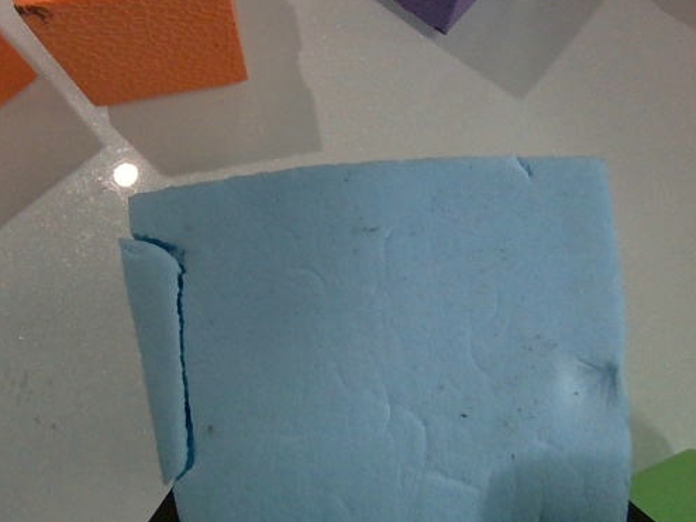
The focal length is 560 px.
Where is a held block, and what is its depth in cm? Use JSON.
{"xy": [395, 389], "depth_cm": 6.2}
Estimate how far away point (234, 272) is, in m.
0.06
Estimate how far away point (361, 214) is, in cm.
6.4
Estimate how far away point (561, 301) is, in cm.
6.4
